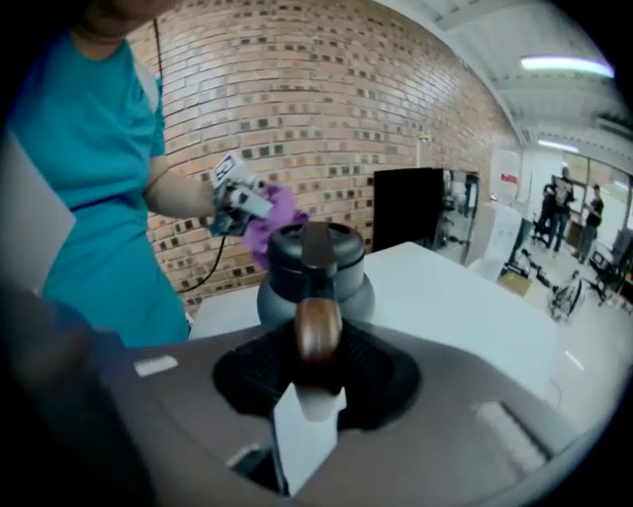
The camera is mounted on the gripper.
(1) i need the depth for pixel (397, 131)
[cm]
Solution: Approx. 68.4cm.
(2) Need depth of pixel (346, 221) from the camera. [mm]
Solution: Approx. 823mm.
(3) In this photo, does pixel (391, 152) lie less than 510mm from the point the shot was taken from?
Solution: No.
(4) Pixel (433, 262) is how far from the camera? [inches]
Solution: Approx. 17.4in.
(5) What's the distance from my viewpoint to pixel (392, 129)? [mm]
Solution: Approx. 672mm.
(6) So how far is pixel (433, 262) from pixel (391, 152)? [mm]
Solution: Approx. 668mm.
